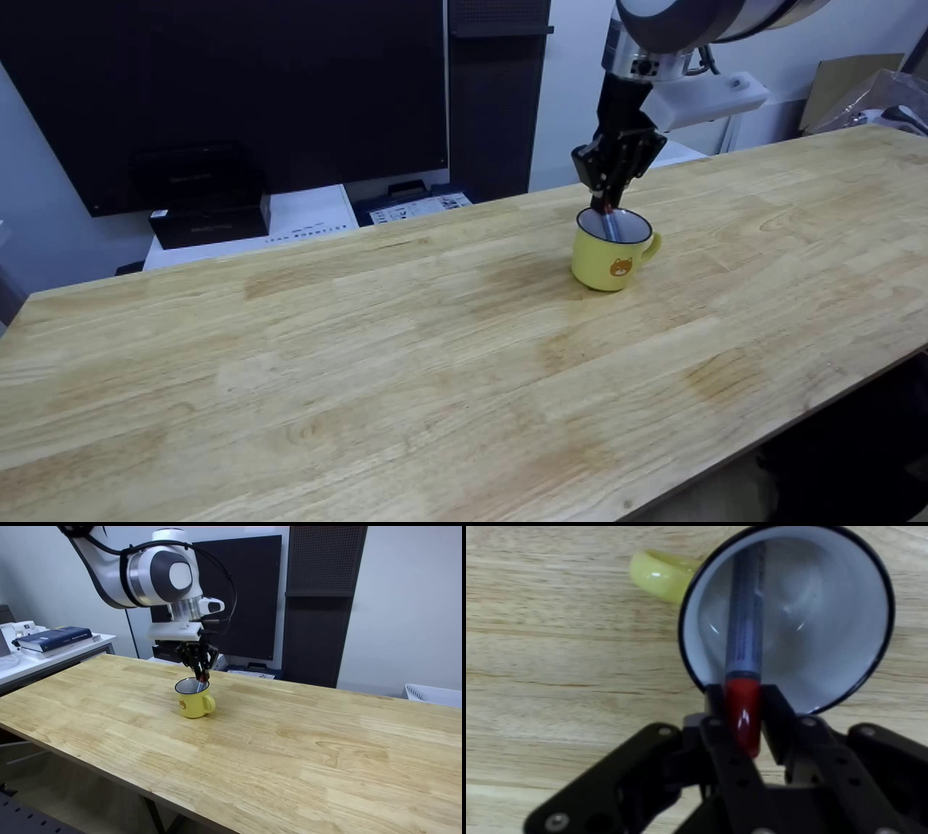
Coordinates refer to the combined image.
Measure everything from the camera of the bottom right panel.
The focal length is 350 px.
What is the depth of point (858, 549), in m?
0.145
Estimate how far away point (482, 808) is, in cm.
32.9
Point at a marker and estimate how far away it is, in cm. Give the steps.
Position in the image: (745, 623)
Edge pixels: (726, 648), (761, 650)
Apparent size = √((761 - 726)² + (650 - 648)²) = 35 px
Real size ≈ 1.7 cm
Depth = focal length × real size / apparent size = 350 × 1.7 / 35 = 17.0 cm
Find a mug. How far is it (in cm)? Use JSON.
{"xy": [851, 647], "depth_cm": 17.6}
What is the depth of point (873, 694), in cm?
26.5
